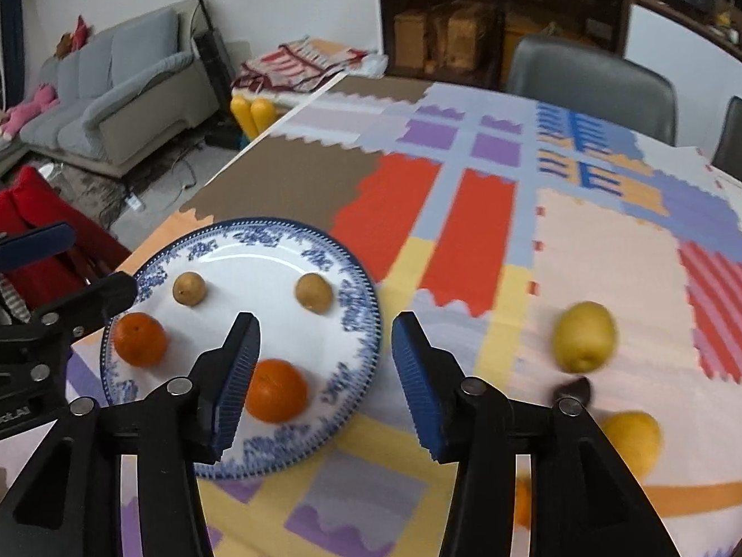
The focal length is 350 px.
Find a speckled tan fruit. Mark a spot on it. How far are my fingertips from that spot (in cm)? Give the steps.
Where the fingertips would meet: pixel (328, 323), depth ~ 12.9 cm
Speckled tan fruit: pixel (312, 291), depth ~ 22.9 cm
Forward = object depth - fingertip depth = 22.9 - 12.9 = 10.0 cm
Right of the fingertips ~ -1.0 cm
Down from the fingertips ~ 0.5 cm
Straight-line distance = sqrt(forward**2 + right**2 + down**2) = sqrt(10.0**2 + (-1.0)**2 + 0.5**2) = 10.1 cm
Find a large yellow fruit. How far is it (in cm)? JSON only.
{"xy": [583, 344], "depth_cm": 15.5}
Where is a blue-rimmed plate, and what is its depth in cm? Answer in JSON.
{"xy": [250, 263], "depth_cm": 27.8}
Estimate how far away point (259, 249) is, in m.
0.284
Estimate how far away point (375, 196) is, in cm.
32.8
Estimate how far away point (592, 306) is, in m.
0.164
